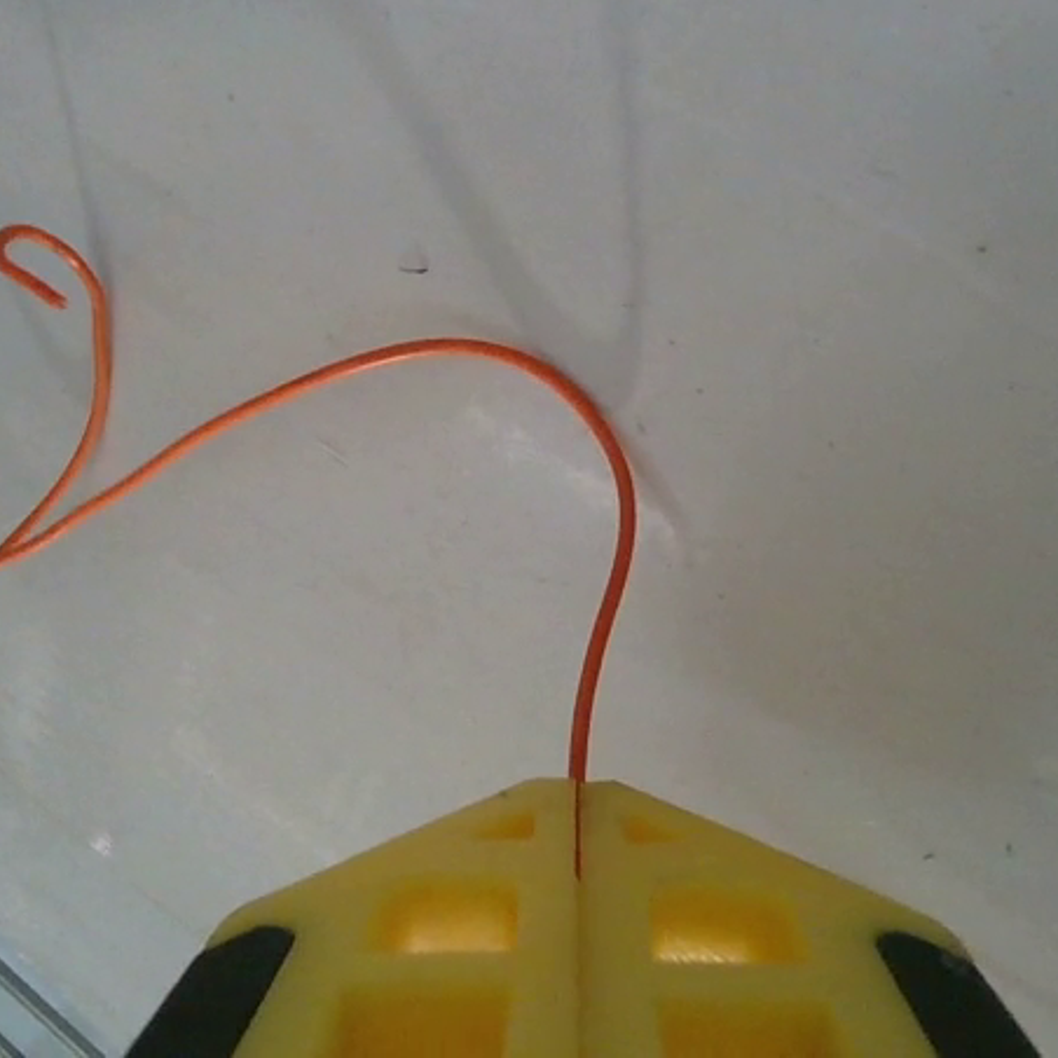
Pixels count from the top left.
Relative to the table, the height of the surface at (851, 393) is 0.0 inches.
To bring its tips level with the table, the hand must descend 0.8 inches.
